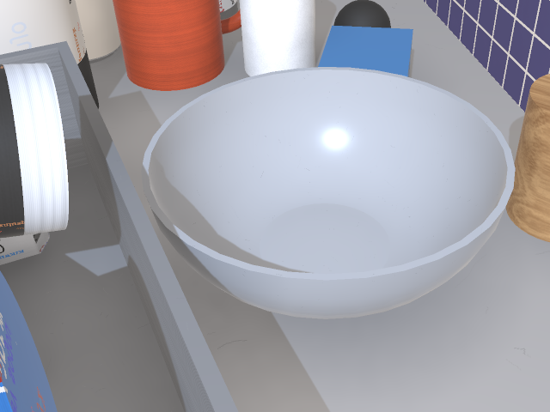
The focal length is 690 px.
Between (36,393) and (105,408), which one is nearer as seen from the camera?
(36,393)

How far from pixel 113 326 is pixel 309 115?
15.0cm

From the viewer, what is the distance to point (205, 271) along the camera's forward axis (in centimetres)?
25.9

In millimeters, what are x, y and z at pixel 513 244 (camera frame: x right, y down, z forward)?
(114, 18, 329)

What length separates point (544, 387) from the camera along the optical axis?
0.265m

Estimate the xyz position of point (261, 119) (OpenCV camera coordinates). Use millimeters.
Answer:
(-7, -45, 360)

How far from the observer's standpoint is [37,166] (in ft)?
0.757

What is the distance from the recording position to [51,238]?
1.124 feet

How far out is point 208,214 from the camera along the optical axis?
33.1 cm

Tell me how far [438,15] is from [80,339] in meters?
0.733

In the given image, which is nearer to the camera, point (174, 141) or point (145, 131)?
point (174, 141)

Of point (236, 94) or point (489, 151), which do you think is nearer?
point (489, 151)

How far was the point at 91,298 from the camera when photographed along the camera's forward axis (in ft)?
1.012

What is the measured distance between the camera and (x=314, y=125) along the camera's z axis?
36.5 cm

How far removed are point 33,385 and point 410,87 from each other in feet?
0.766

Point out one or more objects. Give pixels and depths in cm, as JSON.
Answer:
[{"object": "bowl", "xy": [327, 189], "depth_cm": 36.0}]

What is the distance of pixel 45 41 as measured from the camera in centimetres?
38.3

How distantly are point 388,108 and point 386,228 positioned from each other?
0.211ft
